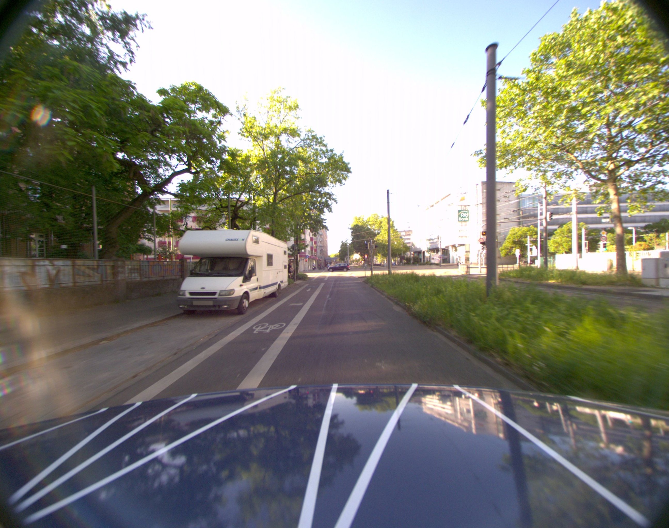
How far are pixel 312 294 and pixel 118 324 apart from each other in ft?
26.3

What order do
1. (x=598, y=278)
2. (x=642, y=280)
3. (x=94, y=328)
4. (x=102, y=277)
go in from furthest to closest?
(x=598, y=278), (x=642, y=280), (x=102, y=277), (x=94, y=328)

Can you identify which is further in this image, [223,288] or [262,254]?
[262,254]

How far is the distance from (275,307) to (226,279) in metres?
2.54

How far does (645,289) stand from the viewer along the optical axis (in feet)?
33.1

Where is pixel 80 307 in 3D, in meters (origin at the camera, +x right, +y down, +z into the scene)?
(-8.64, 1.38, 7.95)

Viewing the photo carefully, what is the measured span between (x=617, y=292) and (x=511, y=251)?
70.3 m

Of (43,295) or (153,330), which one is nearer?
(153,330)

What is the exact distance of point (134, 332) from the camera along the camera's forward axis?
5940 mm

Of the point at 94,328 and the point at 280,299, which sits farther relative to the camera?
the point at 280,299

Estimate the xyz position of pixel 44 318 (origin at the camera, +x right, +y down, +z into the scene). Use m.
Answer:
(-8.67, 1.53, 6.99)

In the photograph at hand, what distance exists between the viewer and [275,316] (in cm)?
783

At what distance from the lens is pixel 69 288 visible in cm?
772

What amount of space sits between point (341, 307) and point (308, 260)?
191 ft

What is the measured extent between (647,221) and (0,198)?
122m

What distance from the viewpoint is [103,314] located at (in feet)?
26.0

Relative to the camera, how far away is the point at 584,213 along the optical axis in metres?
70.9

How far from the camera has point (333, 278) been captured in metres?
25.9

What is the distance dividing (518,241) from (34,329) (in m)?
82.2

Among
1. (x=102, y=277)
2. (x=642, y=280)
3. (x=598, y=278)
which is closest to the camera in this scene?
(x=102, y=277)

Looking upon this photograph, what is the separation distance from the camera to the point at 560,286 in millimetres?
12219

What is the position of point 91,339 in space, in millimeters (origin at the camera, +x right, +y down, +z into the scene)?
(-5580, 1670, 5364)

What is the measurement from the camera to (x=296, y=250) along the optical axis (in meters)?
21.6
